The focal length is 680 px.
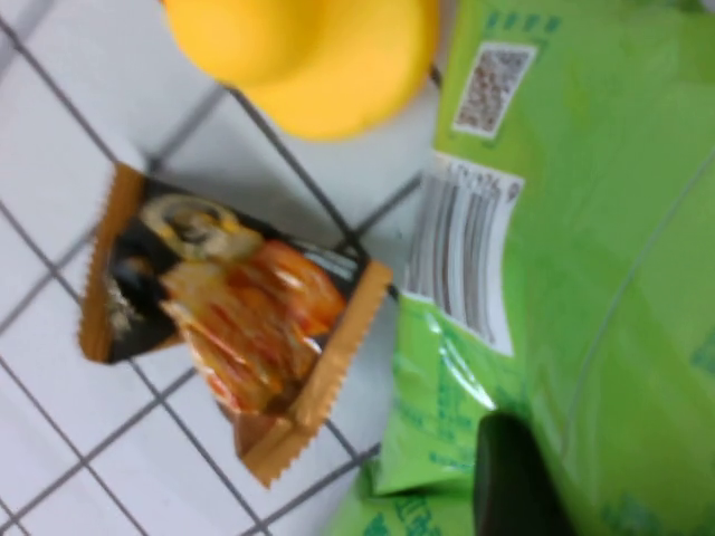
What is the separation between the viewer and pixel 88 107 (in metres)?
0.176

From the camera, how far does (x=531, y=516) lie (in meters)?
0.082

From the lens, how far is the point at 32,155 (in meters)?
0.185

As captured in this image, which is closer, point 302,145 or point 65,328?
point 302,145

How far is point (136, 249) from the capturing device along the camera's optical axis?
0.160 meters

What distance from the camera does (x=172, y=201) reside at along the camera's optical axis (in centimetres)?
16.2

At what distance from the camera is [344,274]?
15.7 centimetres

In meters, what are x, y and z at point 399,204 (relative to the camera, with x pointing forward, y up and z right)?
(0.162, 0.019, 0.011)

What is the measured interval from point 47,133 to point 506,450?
0.484 ft

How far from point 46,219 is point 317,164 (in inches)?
3.21

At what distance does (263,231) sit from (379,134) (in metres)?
0.036

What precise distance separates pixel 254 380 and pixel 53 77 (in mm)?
96

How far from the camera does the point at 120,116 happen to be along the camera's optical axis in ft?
0.573

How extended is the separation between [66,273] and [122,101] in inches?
2.06

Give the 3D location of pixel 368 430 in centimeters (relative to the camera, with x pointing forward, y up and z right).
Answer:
(17.8, -3.9, 0.3)

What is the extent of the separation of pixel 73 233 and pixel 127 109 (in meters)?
0.039

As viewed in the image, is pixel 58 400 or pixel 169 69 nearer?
pixel 169 69

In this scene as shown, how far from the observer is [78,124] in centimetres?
17.9

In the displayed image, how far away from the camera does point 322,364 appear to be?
157 millimetres

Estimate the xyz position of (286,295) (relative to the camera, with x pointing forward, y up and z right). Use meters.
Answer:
(0.158, -0.003, -0.016)

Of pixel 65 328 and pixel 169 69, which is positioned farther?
pixel 65 328
